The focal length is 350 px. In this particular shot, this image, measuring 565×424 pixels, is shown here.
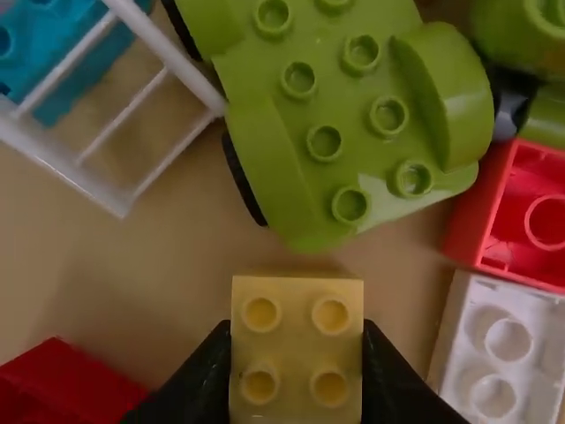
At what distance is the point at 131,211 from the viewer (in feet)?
0.354

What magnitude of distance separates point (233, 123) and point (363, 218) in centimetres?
3.9

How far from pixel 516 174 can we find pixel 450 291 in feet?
0.126

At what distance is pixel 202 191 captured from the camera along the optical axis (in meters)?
0.107

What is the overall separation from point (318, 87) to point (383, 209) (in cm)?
3.4

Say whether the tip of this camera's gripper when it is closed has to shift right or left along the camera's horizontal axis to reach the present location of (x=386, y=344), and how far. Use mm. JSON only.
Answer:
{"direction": "right", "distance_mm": 21}

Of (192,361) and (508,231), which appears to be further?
(508,231)

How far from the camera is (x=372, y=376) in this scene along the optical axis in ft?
0.245

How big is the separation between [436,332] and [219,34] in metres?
0.103

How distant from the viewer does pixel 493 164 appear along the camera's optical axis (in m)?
0.091

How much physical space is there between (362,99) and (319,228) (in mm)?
34

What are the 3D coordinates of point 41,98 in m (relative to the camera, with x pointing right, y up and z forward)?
(-0.062, 0.029, 0.085)

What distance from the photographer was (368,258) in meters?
0.105

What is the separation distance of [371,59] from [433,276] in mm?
65

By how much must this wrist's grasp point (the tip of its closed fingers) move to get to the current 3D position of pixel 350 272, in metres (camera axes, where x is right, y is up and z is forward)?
(0.018, 0.017, 0.011)

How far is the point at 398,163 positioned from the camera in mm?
86

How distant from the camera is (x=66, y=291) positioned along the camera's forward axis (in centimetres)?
10.9

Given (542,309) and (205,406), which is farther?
(542,309)

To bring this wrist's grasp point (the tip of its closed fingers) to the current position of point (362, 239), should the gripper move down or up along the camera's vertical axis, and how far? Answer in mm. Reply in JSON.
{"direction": "up", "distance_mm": 27}

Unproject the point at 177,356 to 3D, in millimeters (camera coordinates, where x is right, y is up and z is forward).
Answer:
(-36, -45, 108)

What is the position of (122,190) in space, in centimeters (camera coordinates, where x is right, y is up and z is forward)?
(-5.1, 0.8, 10.4)

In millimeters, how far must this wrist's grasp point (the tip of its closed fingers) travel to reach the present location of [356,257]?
31

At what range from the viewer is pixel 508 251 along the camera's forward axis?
0.333 ft

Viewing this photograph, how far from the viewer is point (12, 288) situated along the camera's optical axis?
0.110 metres
